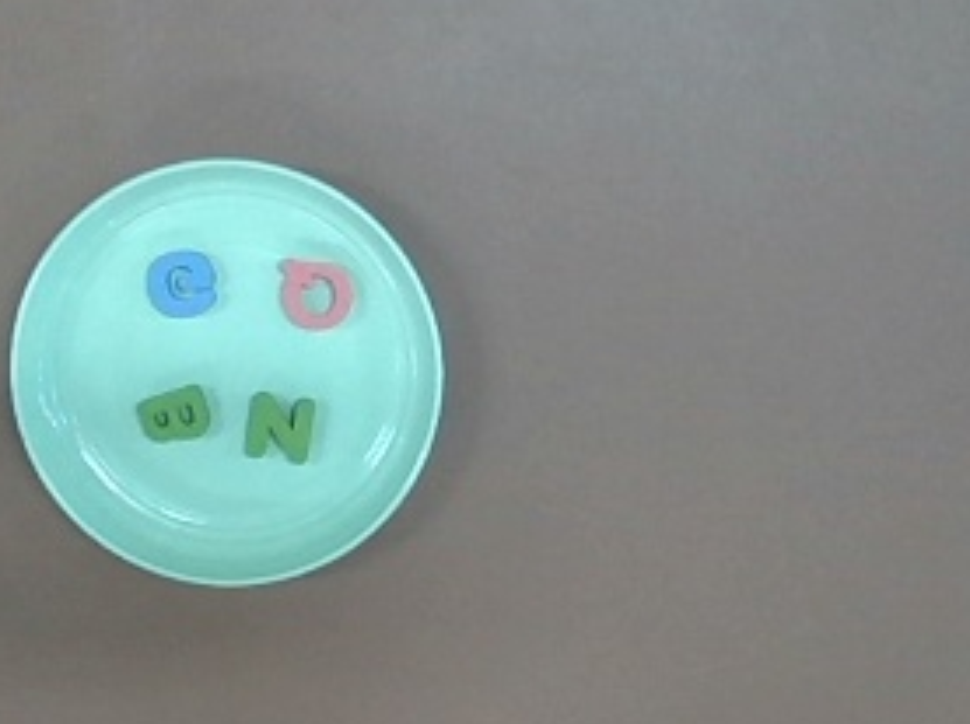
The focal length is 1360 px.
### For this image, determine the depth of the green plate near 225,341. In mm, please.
I'd estimate 638 mm.

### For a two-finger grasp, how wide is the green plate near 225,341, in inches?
About 8 in across.

